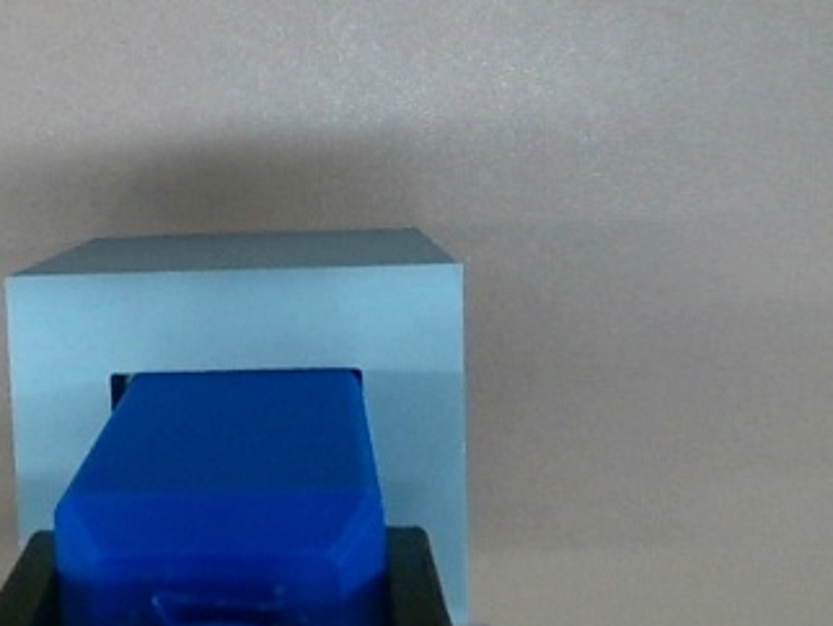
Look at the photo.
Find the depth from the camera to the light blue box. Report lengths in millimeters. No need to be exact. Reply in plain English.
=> It's 193 mm away.
